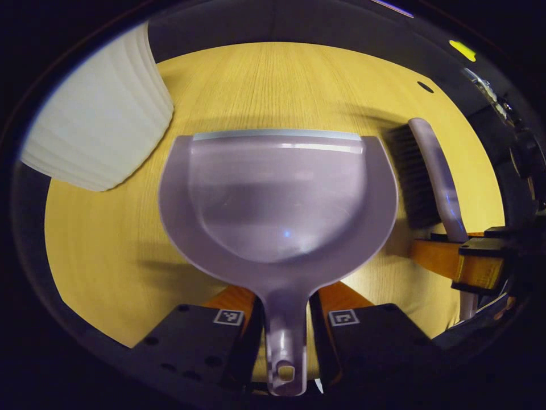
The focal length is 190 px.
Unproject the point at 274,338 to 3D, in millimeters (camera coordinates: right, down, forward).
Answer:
(-1, 95, 86)

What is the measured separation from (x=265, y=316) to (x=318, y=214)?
0.104m

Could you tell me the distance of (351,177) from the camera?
161 millimetres

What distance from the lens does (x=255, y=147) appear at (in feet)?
0.529

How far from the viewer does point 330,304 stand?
0.087 m

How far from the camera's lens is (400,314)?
2.30 inches

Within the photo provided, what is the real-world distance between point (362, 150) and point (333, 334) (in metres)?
0.177

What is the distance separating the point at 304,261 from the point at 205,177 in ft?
0.401

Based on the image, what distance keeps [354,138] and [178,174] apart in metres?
0.174

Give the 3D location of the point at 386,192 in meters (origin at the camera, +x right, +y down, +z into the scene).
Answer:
(0.100, -0.013, 0.139)

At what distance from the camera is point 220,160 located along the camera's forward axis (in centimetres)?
16.2

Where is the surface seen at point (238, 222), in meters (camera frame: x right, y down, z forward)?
(-0.030, 0.018, 0.156)

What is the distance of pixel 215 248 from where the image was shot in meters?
0.142

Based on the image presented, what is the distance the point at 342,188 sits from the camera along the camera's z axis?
160mm

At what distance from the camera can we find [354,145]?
160mm

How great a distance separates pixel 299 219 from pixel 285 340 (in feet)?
0.363

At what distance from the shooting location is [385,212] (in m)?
0.133

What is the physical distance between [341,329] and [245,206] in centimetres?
12.9
